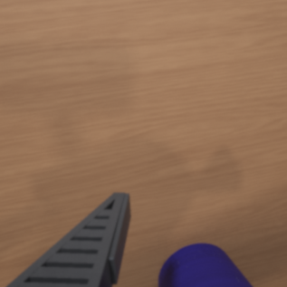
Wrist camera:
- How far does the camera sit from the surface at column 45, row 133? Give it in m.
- 0.184 meters
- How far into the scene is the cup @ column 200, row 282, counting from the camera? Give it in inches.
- 7.3 inches
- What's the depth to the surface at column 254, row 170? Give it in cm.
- 20.9 centimeters
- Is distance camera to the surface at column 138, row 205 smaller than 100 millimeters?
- nope
